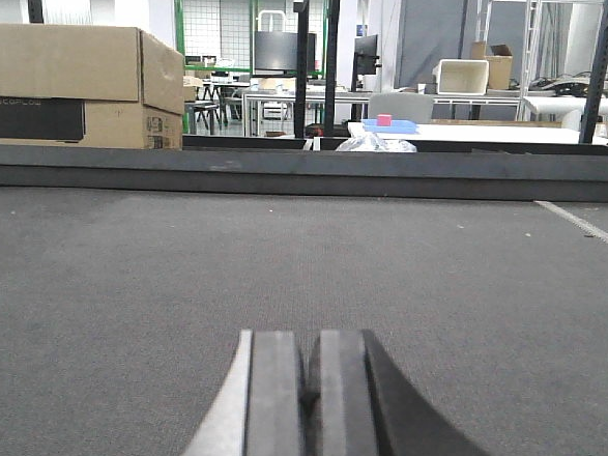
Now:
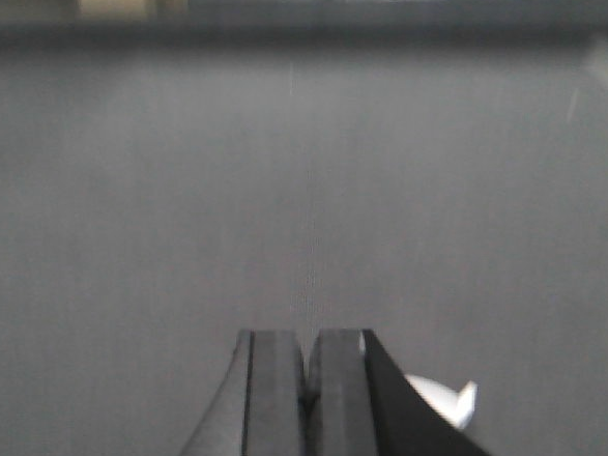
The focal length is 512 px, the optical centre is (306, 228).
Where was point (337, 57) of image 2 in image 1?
[313, 200]
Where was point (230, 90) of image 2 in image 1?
[212, 216]
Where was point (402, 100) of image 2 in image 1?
[372, 229]
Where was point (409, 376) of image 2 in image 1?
hidden
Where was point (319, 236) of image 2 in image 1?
[289, 315]
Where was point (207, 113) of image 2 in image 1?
[188, 229]
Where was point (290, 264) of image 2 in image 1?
[258, 335]
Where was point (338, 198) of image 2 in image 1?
[310, 290]
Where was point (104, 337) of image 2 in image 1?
[46, 387]
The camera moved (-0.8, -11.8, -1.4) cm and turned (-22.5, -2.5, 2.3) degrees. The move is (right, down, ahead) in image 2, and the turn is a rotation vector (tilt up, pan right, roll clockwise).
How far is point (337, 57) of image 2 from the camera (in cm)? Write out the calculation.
In image 1: (313, 200)
Lens distortion: small
Corrected for the turn = (313, 200) rotated by (22.5, 2.5, -2.3) degrees = (332, -19)
Shift in y = -19 - 57 = -76 px
Pixels from centre = -19 - 228 = -247 px
Depth = (focal length * move down - pixels from centre * move ahead) / shift = (512 * (-11.8) - (-247) * (-1.4)) / (-76) = (-6041.6 - 345.8) / (-76) = -6387.4 / (-76) = 84.0 cm
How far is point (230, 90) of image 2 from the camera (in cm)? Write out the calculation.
In image 1: (212, 216)
Lens distortion: small
Corrected for the turn = (212, 216) rotated by (22.5, 2.5, -2.3) degrees = (223, 7)
Shift in y = 7 - 90 = -83 px
Pixels from centre = 7 - 228 = -221 px
Depth = (focal length * move down - pixels from centre * move ahead) / shift = (512 * (-11.8) - (-221) * (-1.4)) / (-83) = (-6041.6 - 309.4) / (-83) = -6351 / (-83) = 76.5 cm
